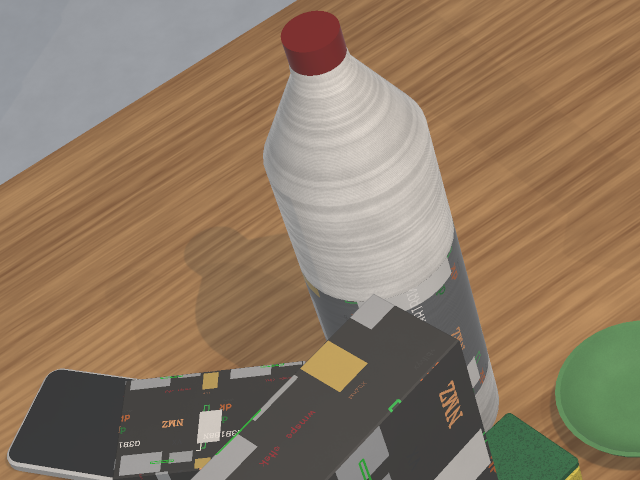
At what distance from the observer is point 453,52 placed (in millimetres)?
1379

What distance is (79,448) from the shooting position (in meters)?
1.203

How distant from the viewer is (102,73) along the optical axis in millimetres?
2736

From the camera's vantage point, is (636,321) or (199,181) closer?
(636,321)

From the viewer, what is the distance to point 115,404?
1.220 meters

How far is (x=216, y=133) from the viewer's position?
1.379 meters

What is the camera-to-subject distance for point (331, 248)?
100.5 centimetres

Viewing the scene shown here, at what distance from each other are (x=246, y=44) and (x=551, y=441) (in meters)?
0.462

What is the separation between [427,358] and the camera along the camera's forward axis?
33.19 inches

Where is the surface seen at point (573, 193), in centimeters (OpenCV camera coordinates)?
(16.6, -3.0, 126.2)

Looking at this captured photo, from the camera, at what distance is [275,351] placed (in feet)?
4.035

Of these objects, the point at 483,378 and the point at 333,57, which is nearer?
the point at 333,57

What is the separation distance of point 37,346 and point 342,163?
38.6 centimetres

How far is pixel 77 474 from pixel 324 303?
0.233 meters

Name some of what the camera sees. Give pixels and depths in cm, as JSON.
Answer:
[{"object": "bottle", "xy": [367, 197], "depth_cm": 97.5}]

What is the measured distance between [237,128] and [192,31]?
1397 millimetres

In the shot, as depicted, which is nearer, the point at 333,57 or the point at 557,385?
the point at 333,57

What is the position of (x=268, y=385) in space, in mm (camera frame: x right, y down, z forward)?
(-26, 74, 981)
